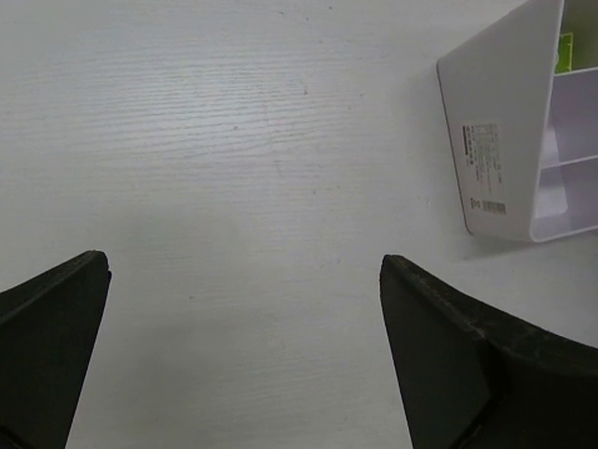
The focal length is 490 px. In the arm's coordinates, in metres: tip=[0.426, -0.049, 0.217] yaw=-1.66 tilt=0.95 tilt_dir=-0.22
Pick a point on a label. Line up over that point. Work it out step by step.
Label: at (484, 186)
Going straight down, the gripper lands at: (198, 249)
Gap right in the image ~ 0.195 m
Gap up in the image ~ 0.046 m
Image right, in the arm's axes = (cos(yaw), sin(yaw)) = (cos(-1.66), sin(-1.66)) = (-0.089, -0.996)
Image up, in the arm's axes = (-sin(yaw), cos(yaw)) = (0.996, -0.089)
Move = gap right * image right + gap up * image up = 0.195 * (-0.089, -0.996) + 0.046 * (0.996, -0.089) = (0.028, -0.198) m
Target = tip + move = (0.426, -0.049) + (0.028, -0.198) = (0.454, -0.247) m
Distance to move = sqrt(0.028**2 + (-0.198)**2) = 0.200 m
Lined up already (within 0.02 m)? 0.200 >= 0.02, so no
